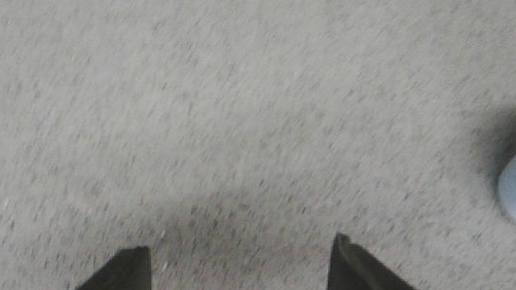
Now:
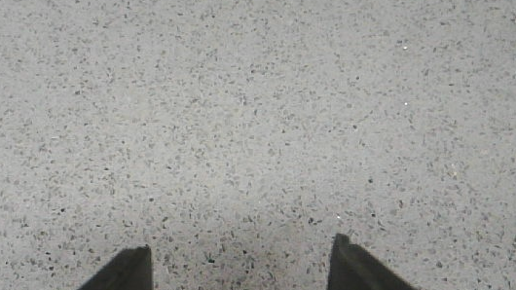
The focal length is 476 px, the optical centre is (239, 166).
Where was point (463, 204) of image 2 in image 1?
out of view
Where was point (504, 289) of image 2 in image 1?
out of view
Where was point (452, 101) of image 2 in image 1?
out of view
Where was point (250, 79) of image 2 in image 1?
out of view
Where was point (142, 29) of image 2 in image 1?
out of view
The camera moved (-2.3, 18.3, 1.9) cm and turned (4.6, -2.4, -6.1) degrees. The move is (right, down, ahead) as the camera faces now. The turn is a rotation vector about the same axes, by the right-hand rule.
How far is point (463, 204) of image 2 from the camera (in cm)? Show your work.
Match in image 1: out of view, so can't triangulate
Depth by eye: about 25.9 cm
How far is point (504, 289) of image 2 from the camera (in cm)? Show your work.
Match in image 1: out of view, so can't triangulate
Depth by eye: about 24.4 cm
